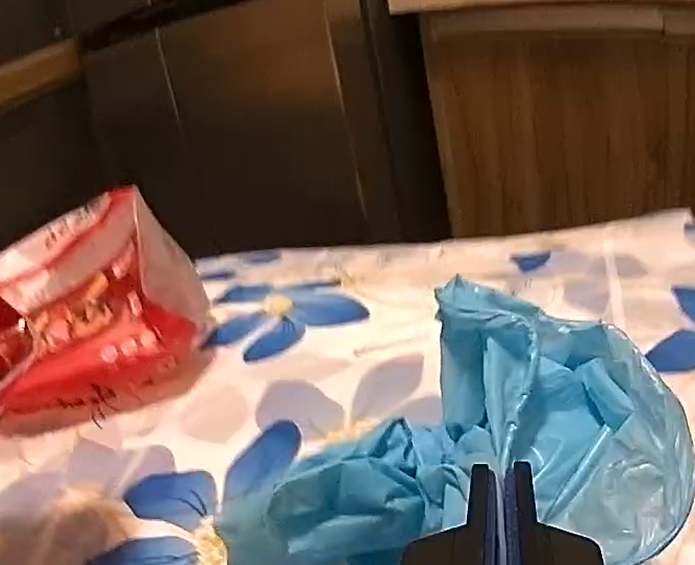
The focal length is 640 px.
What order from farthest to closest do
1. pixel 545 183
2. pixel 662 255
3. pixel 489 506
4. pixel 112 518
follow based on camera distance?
pixel 545 183 > pixel 662 255 > pixel 112 518 > pixel 489 506

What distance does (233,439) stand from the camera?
0.833ft

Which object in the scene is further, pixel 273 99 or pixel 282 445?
pixel 273 99

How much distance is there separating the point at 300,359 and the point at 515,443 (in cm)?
18.2

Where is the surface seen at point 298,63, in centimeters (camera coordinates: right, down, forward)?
(-7.1, -27.4, 76.9)

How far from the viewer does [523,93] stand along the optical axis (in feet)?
2.413

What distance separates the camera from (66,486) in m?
0.249

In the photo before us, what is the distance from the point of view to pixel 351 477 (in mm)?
143

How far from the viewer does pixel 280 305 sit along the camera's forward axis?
0.363 meters

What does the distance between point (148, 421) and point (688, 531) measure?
229mm

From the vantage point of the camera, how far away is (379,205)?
2.754ft

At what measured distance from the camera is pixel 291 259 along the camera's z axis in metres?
0.449

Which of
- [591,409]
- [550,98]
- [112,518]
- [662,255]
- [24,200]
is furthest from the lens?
[24,200]

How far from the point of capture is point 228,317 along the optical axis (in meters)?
0.358

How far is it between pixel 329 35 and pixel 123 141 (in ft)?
1.935

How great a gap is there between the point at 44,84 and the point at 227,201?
1.819 ft

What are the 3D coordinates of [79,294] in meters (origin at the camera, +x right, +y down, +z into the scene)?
(-0.135, 0.004, 0.297)

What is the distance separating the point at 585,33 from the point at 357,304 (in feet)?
1.597

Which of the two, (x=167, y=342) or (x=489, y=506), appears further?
(x=167, y=342)

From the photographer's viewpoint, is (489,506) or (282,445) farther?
(282,445)

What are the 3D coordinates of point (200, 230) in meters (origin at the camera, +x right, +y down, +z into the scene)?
(-0.259, -0.091, 1.090)

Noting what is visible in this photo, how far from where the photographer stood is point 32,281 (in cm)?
30.7

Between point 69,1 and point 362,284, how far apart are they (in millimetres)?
1071
